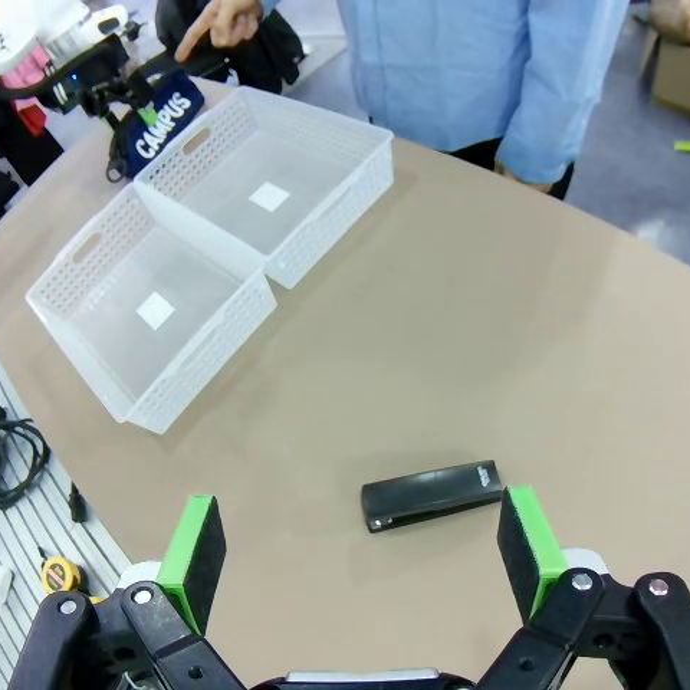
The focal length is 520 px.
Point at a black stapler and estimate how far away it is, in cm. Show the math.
Position in the image: (433, 496)
Endpoints: (363, 510), (499, 480)
Span in the image = √((499 - 363)² + (510 - 480)²) = 139 px
Real span ≈ 11.3 cm
Depth = focal length · real span / span in the image = 520 · 11.3 / 139 = 42.3 cm
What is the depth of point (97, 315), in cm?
63.9
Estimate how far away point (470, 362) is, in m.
0.49
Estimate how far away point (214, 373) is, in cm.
55.1
